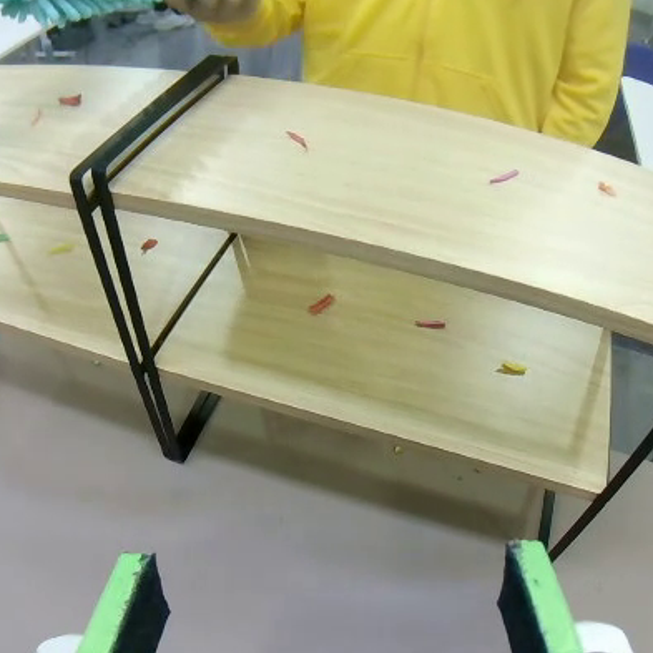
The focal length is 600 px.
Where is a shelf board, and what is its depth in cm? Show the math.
Pixel: (356, 368)
Opposite edges: (195, 299), (609, 417)
Apparent size = sqrt((609 - 195)**2 + (417 - 299)**2) = 430 px
Physical size ~ 39.4 cm
Depth = focal length * physical size / apparent size = 600 * 39.4 / 430 = 55.0 cm
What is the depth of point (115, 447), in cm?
64.4
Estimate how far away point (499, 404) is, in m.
0.492
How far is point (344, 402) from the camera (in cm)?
48.8
